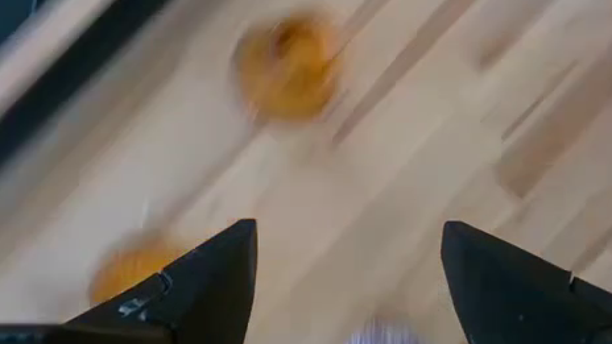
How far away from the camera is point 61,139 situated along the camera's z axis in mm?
264

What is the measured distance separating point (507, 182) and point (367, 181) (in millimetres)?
112

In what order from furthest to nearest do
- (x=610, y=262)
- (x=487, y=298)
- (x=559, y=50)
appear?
(x=610, y=262)
(x=559, y=50)
(x=487, y=298)

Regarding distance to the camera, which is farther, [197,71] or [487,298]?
[197,71]

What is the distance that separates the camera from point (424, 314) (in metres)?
0.321

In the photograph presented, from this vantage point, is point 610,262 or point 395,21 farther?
point 610,262

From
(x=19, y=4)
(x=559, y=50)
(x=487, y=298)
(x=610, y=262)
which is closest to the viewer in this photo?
(x=487, y=298)

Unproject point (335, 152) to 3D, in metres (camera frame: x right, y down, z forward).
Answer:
(0.021, -0.014, 0.295)

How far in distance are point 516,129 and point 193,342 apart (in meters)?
0.314

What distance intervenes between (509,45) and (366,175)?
145 mm

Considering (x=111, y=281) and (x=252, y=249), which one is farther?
(x=111, y=281)

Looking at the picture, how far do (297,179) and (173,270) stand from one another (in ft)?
0.710

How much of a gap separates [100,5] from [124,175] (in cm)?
10.2

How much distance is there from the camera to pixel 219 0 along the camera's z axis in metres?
0.272

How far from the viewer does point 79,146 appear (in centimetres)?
26.7

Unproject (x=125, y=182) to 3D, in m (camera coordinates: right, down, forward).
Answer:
(-0.115, 0.007, 0.274)

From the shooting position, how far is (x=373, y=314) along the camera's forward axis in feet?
1.028

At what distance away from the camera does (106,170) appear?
0.889 ft

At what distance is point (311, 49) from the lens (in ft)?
0.919

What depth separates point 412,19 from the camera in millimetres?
295

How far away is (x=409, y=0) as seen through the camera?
29.4 centimetres

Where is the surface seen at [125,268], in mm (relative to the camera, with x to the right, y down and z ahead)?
(-117, 63, 278)

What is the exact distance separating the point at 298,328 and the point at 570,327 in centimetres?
26.3
